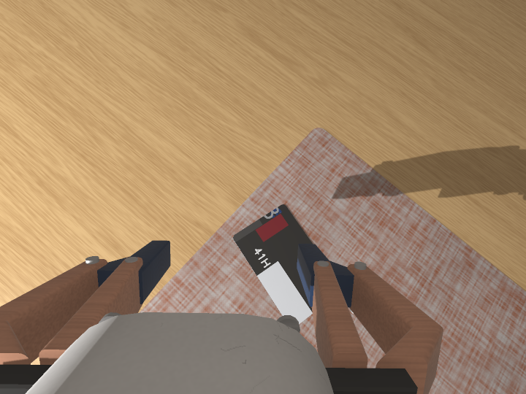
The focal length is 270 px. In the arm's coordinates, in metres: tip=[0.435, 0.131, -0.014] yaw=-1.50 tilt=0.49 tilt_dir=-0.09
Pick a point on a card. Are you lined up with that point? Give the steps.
Card: at (277, 259)
Where the gripper would land: (232, 264)
Error right in the image ≈ 0.036 m
Error up in the image ≈ 0.004 m
Image right, in the arm's axes = (cos(yaw), sin(yaw)) = (cos(-1.50), sin(-1.50)) = (0.071, -0.997)
Image up, in the arm's axes = (-sin(yaw), cos(yaw)) = (0.997, 0.071)
Move = error right · image right + error up · image up = 0.036 · (0.071, -0.997) + 0.004 · (0.997, 0.071) = (0.007, -0.036) m
New position = tip + move = (0.435, 0.131) + (0.007, -0.036) = (0.442, 0.095) m
Distance to move = √(0.007² + (-0.036)²) = 0.037 m
Lined up (within 0.02 m)? 0.037 ≥ 0.02, so no
